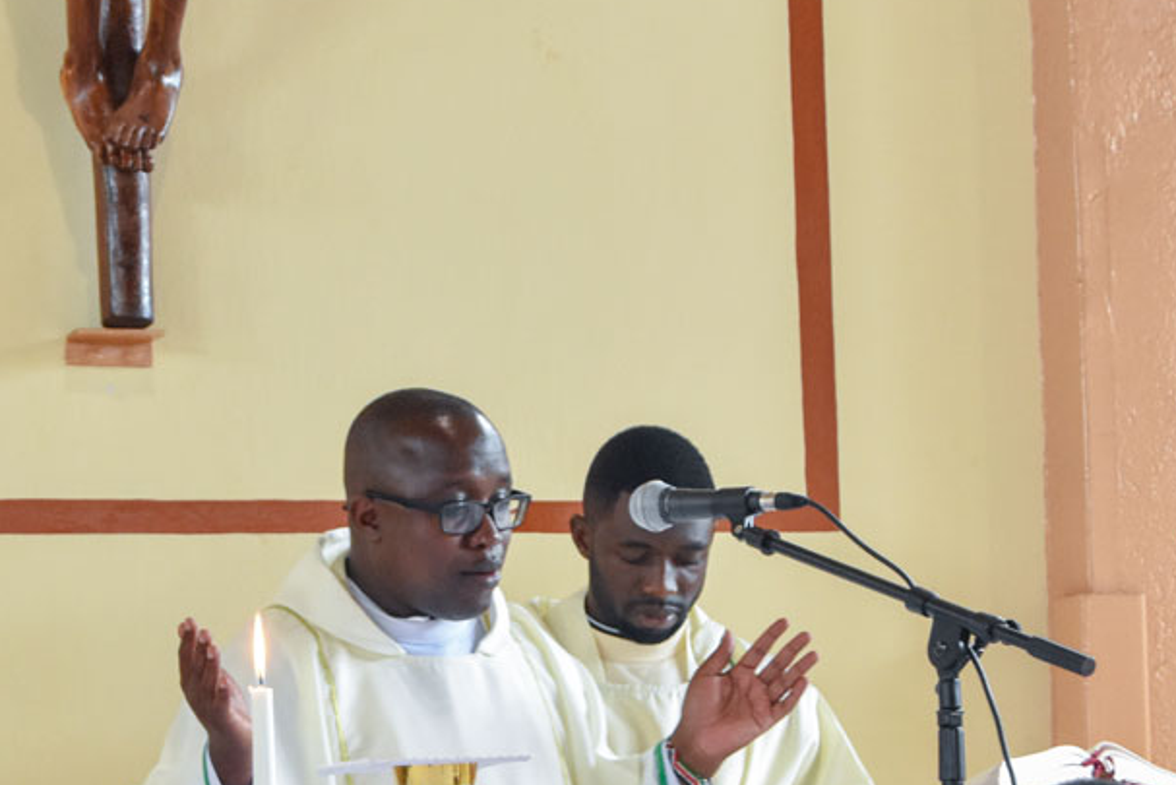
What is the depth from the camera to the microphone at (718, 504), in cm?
676.1
